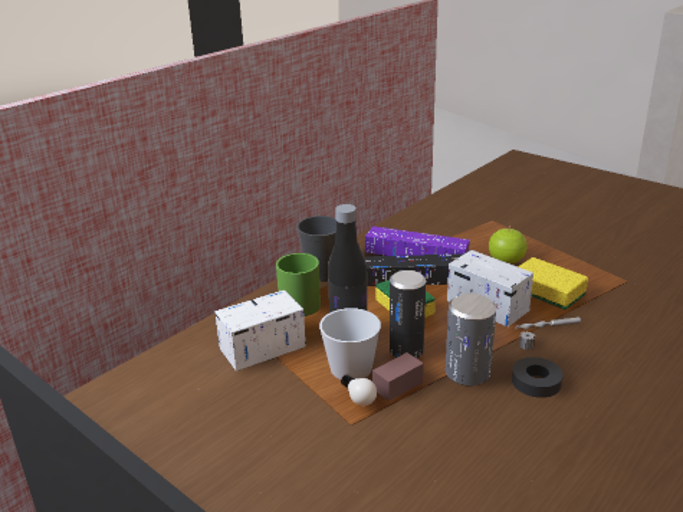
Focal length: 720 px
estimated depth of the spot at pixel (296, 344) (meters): 1.13
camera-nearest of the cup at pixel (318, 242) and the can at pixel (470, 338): can
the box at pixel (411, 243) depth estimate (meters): 1.37
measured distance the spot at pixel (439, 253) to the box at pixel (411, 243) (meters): 0.05
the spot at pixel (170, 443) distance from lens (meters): 0.96
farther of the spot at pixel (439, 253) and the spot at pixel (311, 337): spot at pixel (439, 253)
